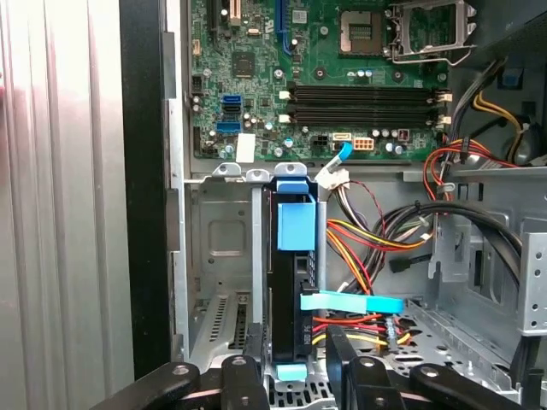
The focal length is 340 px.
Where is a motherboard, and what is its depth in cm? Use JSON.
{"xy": [297, 79], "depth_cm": 31.3}
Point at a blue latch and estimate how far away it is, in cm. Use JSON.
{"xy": [333, 301], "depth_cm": 18.0}
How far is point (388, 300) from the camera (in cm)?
18.8
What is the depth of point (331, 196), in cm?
33.1
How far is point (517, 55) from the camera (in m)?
0.300
